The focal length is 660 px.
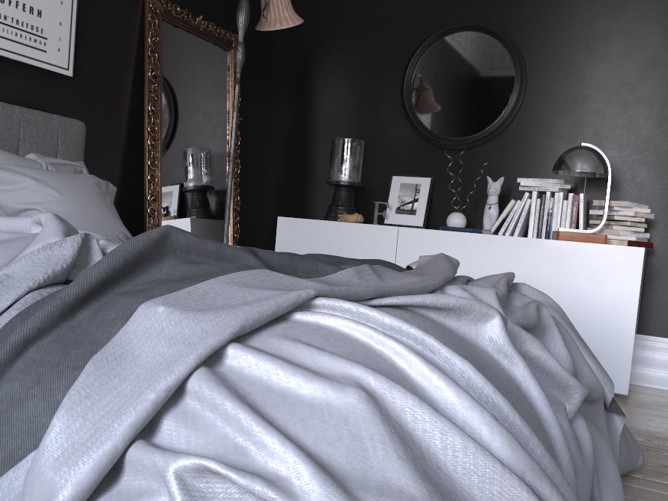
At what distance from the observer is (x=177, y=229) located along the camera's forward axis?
1479mm

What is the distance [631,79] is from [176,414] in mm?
4207

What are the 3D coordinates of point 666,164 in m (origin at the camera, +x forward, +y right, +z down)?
(4.25, 2.12, -0.55)

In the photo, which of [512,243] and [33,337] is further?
[512,243]

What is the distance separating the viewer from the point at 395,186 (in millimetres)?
5015

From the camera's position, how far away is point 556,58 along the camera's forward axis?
455 centimetres

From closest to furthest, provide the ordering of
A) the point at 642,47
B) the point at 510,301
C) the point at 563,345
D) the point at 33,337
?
the point at 33,337 < the point at 563,345 < the point at 510,301 < the point at 642,47

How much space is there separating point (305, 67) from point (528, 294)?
3539 mm

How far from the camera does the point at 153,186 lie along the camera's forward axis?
4153 mm

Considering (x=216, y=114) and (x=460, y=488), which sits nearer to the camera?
(x=460, y=488)

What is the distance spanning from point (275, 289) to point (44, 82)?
2.75 metres

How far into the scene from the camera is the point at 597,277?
12.5ft

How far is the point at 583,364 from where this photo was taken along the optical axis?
2.15m

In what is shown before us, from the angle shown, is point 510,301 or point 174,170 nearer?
point 510,301

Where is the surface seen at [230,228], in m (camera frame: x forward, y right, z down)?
(4.89, -0.76, -0.16)

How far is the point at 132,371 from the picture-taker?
107 centimetres

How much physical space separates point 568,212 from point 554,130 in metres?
0.68

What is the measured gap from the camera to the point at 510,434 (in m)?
1.11

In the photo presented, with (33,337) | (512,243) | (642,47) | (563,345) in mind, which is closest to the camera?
(33,337)

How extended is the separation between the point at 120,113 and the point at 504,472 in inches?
142

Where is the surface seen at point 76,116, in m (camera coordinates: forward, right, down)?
(3.75, -1.45, -0.75)

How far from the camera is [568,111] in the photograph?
451 cm

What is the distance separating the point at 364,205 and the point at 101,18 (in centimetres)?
228
